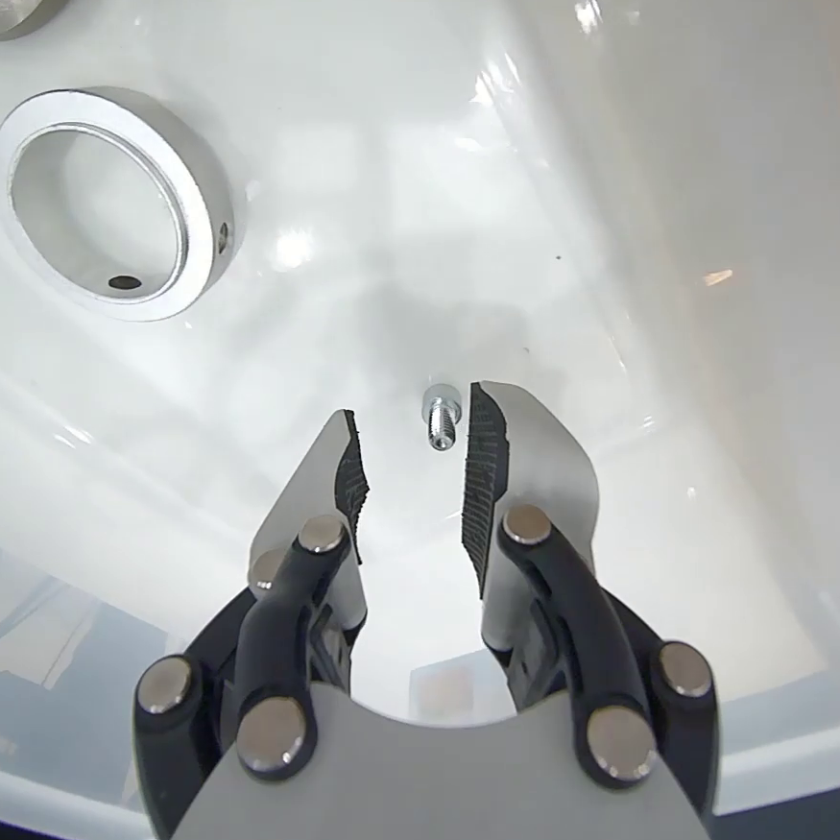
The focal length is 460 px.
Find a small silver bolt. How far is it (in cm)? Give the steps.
Position in the image: (439, 426)
Edge pixels: (442, 384), (442, 451)
Size in the image = 451 - 384 = 67 px
Physical size: about 2.1 cm
Distance from the camera = focal length * physical size / size in the image = 460 * 2.1 / 67 = 14.4 cm
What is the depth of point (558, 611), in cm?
7.3
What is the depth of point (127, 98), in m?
0.092
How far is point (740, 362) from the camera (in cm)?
13.4
